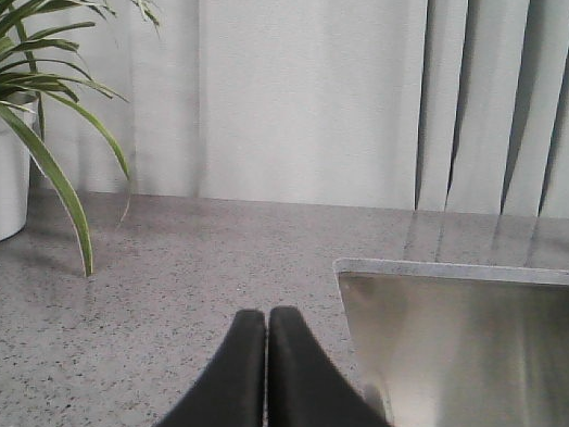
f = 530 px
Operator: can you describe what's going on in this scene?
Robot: A dark gripper pokes up from the bottom of the view, over a speckled greyish surface. A plant with long green leaves in a white pot sits at the left edge, and a metal basin is set into the surface on the right. Pale, curtain-like folds fill the background.
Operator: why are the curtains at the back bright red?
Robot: They aren't red; the curtain-like folds at the back are a pale whitish grey.
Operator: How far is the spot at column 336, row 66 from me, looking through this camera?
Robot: about 656 millimeters
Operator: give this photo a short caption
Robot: A leafy plant and a metal sink on a speckled counter, seen from just behind a dark gripper.
